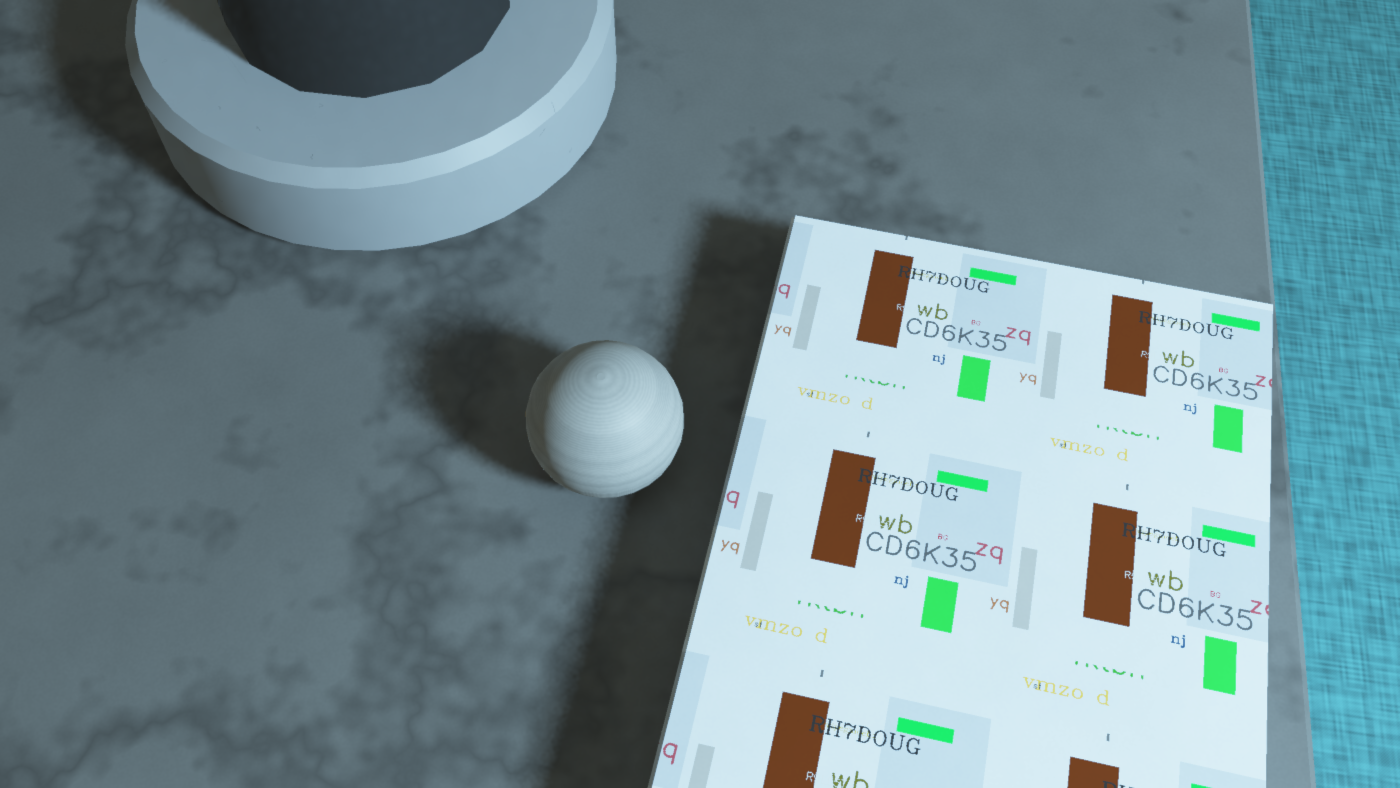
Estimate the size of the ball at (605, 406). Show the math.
Real size ≈ 3.9 cm
Edges: (605, 340), (605, 497)
Size in pixels = 497 - 340 = 157 px
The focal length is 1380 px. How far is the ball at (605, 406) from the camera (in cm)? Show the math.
Distance = focal length · real size / size in pixels = 1380 · 3.9 / 157 = 34.3 cm
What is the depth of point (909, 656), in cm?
31.3
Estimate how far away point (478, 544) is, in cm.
35.2
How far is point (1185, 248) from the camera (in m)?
0.405
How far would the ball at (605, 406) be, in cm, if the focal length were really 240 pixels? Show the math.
Distance = focal length · real size / size in pixels = 240 · 3.9 / 157 = 6.0 cm
